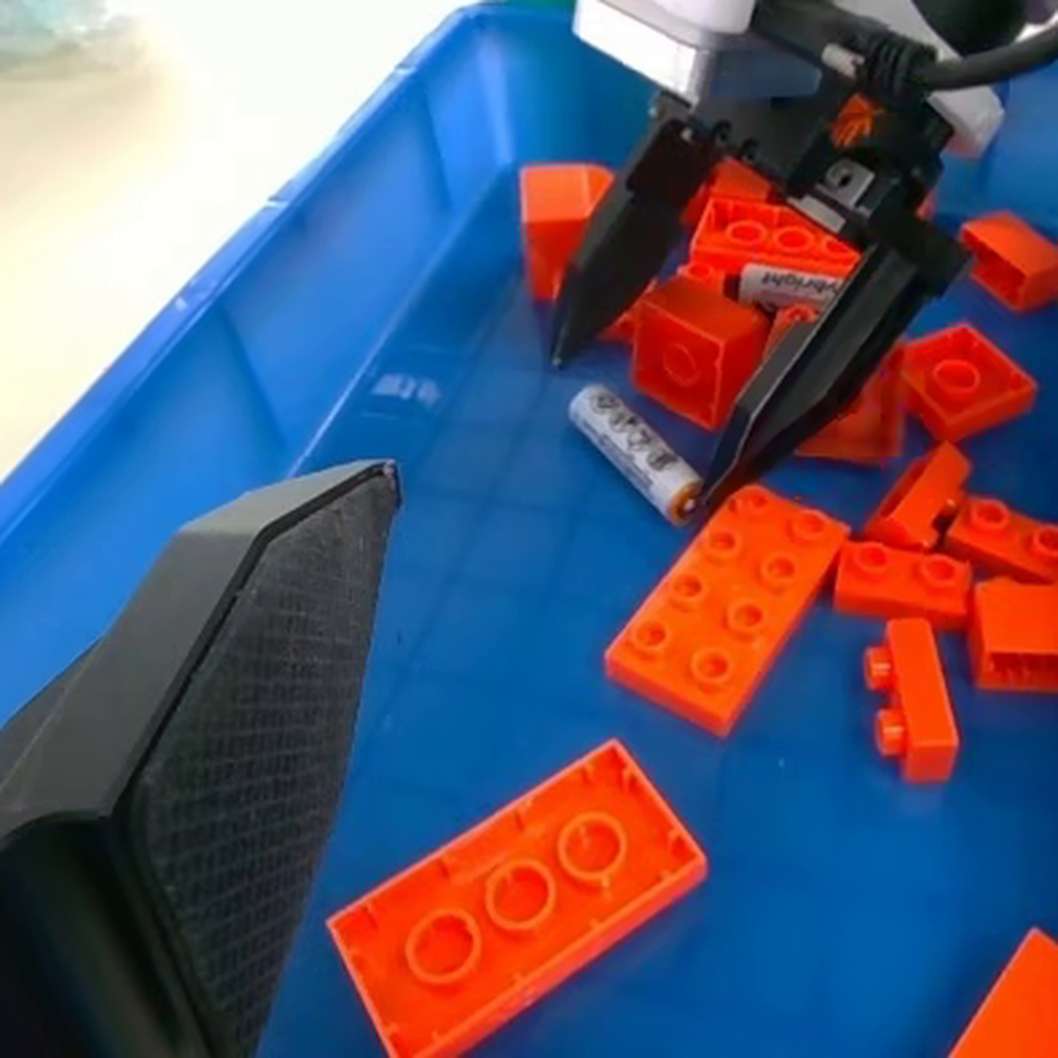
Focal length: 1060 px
If this photo were printed on thin paper and viewed from the printed side, on which side would the orange brick at (x=699, y=648) be: right or left?
1: right
2: left
1
If the orange brick at (x=699, y=648) were slid straight up to the top edge of the photo, would it still be in the right half?
1: no
2: yes
2
If the items were numbered upward starting from the bottom of the picture, which of the battery at (x=616, y=428) or the orange brick at (x=699, y=648) gets the smaller number?
1: the battery
2: the orange brick
2
